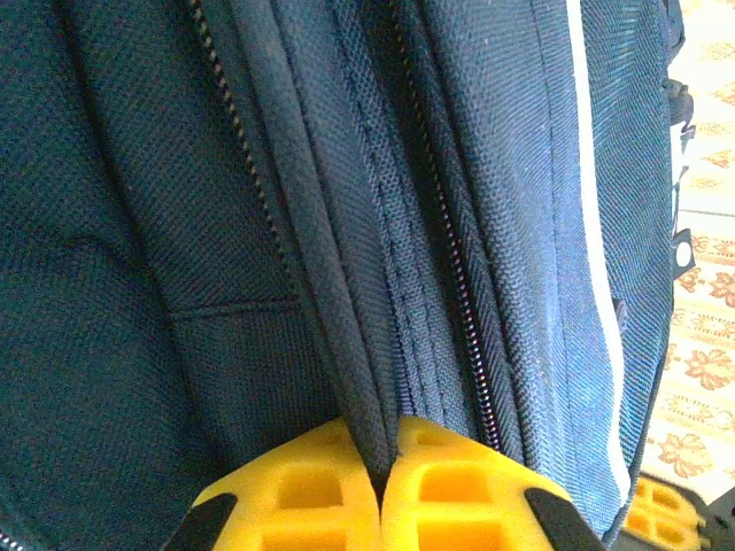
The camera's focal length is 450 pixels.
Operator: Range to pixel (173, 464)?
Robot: I'd estimate 94 millimetres.
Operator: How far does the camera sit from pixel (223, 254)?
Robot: Roughly 84 millimetres.
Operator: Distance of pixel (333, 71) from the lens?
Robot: I'd estimate 70 millimetres.
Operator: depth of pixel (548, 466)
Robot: That's 105 millimetres.
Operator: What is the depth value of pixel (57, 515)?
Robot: I'd say 85 millimetres.
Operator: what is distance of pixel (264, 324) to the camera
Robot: Roughly 87 millimetres from the viewpoint.
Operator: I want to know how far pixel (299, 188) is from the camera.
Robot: That's 66 millimetres.
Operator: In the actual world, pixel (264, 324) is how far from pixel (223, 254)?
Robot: About 15 millimetres.
